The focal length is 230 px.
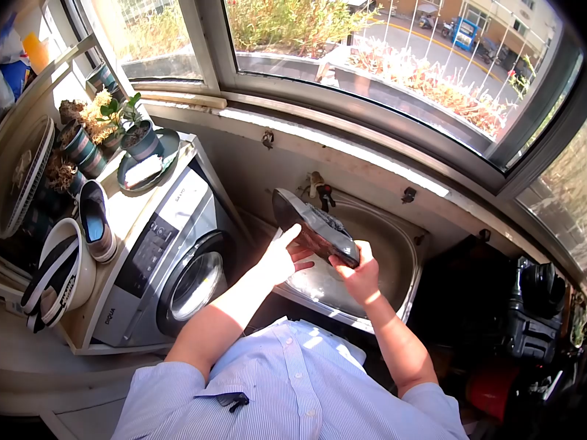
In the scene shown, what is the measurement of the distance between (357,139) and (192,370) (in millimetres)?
530

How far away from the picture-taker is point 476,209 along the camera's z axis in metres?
0.391

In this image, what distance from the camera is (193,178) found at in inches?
23.47

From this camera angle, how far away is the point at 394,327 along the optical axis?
0.362 meters

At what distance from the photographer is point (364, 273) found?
1.280 feet

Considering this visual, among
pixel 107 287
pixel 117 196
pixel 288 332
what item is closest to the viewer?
pixel 288 332

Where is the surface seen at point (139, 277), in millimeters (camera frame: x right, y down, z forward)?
(-422, 158, 501)

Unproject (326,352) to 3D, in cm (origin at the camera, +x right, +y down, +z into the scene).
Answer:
(5.6, 21.4, 31.8)

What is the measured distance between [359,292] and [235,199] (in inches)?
39.64

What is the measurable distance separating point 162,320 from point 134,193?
43.9cm

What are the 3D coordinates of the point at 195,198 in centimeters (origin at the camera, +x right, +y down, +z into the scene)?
(-28.3, -6.2, 61.0)

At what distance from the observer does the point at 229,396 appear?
18.4 cm

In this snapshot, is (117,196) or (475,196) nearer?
(475,196)

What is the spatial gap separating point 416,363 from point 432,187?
356mm

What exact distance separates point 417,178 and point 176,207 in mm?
609

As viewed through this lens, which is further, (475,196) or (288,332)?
(475,196)

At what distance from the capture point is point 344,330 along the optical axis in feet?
3.961

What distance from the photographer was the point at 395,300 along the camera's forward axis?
0.663m

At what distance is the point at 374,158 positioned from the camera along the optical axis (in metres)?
0.440

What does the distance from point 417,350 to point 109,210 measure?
30.88 inches

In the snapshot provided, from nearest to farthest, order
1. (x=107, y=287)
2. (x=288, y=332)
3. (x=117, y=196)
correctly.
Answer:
(x=288, y=332)
(x=107, y=287)
(x=117, y=196)

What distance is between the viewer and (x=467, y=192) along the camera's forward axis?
1.333 feet
